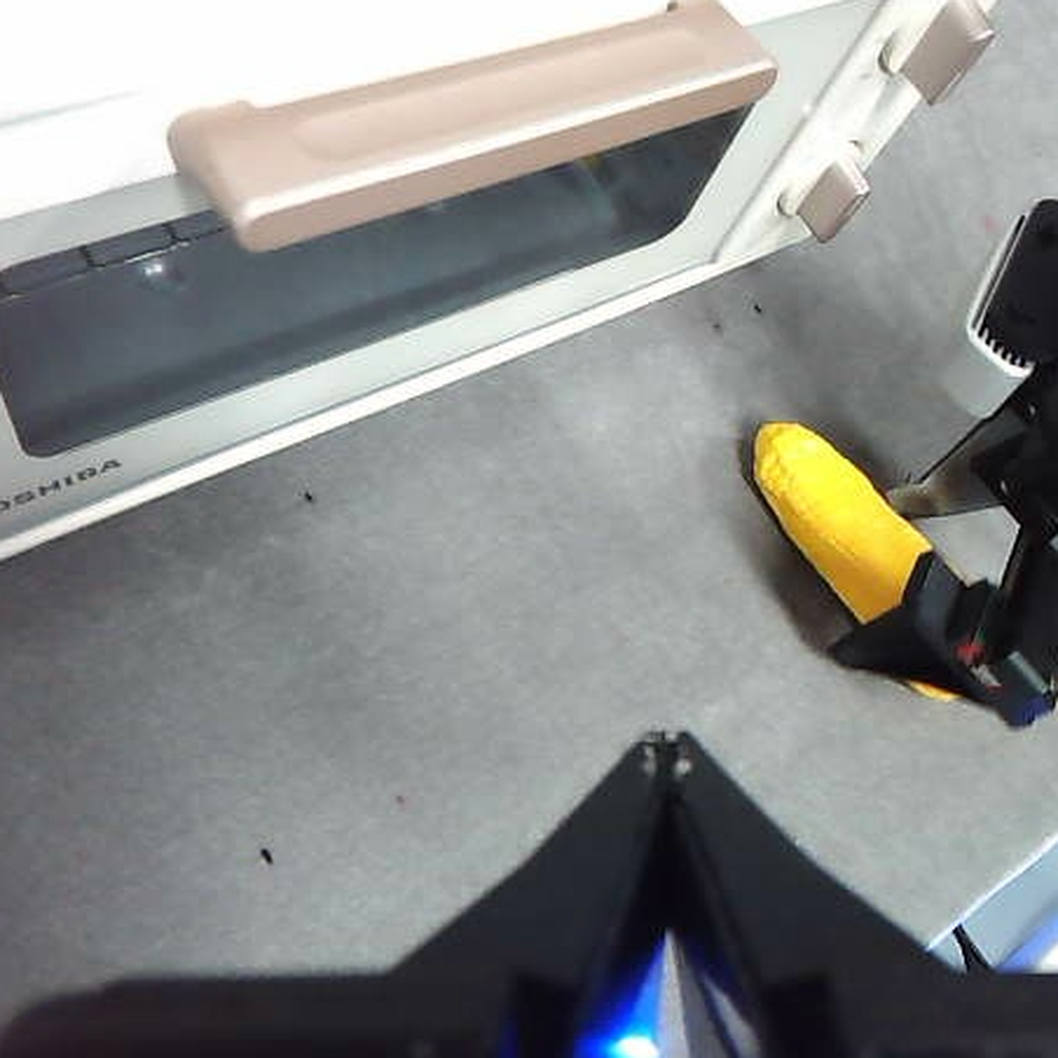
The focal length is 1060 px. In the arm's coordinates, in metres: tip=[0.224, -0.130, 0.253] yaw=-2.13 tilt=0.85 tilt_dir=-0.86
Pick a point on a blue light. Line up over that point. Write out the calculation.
Blue light: pixel (635, 1049)
Where the gripper would land: (425, 970)
Offset right in the image ≈ -0.009 m, ignoring height (the point only appears right of the landing spot because of the viewpoint)
Offset up in the image ≈ -0.026 m
Image right, in the arm's axes = (cos(yaw), sin(yaw)) = (cos(-2.13), sin(-2.13)) = (-0.531, -0.848)
Image up, in the arm's axes = (-sin(yaw), cos(yaw)) = (0.848, -0.531)
Move = offset right × image right + offset up × image up = -0.009 × (-0.531, -0.848) + (-0.026) × (0.848, -0.531) = (-0.017, 0.021) m
New position = tip + move = (0.224, -0.130) + (-0.017, 0.021) = (0.207, -0.109) m
Distance to move = √((-0.017)² + 0.021²) = 0.027 m
Already lined up (within 0.02 m)? 0.027 ≥ 0.02, so no
